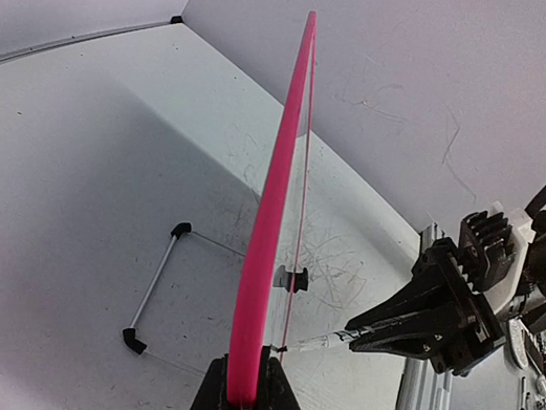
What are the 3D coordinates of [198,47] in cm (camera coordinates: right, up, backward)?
(-15.1, 32.4, -67.5)

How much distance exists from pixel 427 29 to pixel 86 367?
72.1 centimetres

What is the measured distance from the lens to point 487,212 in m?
0.187

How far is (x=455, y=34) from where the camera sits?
55.8 centimetres

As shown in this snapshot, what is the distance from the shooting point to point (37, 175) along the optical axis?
1.039 ft

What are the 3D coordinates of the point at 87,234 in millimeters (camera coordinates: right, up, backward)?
(-183, -31, -320)

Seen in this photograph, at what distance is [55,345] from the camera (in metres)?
0.242

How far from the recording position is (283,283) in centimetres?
43.4

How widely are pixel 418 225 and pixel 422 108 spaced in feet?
0.875

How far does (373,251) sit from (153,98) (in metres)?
0.437

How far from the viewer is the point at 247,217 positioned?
46.6 cm

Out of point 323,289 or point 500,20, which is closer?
point 323,289

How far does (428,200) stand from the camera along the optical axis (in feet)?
2.402

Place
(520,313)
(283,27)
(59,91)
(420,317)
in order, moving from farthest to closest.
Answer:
(283,27), (59,91), (520,313), (420,317)

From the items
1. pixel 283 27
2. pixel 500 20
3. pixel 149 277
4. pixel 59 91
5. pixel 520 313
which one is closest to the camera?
pixel 520 313

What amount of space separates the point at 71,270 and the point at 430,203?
69.4 cm

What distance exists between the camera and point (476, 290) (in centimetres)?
20.5

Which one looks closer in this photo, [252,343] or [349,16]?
[252,343]

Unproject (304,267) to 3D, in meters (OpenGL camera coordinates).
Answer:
(0.042, -0.084, -0.472)

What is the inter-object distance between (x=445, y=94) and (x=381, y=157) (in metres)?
0.191

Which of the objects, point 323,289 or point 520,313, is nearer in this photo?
point 520,313

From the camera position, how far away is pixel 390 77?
648mm
